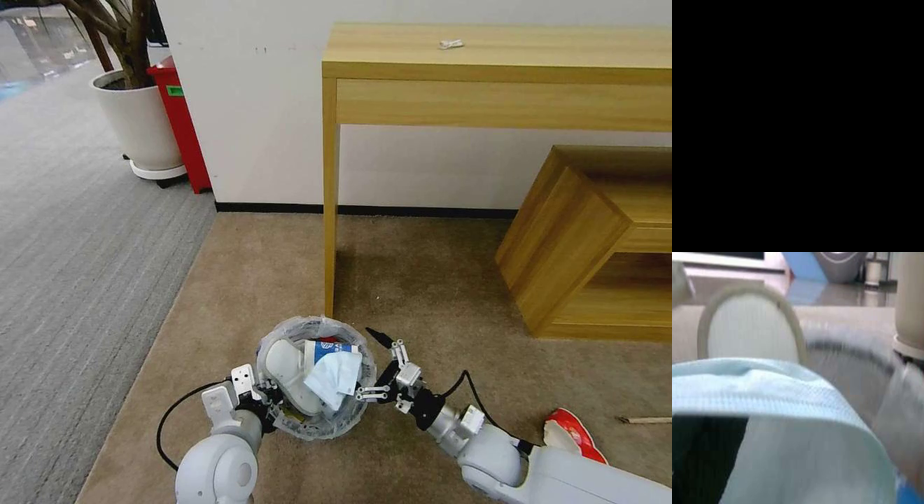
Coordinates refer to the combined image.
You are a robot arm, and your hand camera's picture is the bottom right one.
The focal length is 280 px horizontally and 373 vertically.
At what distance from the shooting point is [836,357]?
0.802 ft

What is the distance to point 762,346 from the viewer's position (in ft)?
0.761

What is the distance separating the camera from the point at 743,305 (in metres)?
0.236

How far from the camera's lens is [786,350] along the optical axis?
9.17 inches

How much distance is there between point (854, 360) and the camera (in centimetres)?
23.4

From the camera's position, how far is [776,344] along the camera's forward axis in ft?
0.764

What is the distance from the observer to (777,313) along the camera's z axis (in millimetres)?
236

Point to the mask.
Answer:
(745, 404)

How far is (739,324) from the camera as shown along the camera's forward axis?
235mm
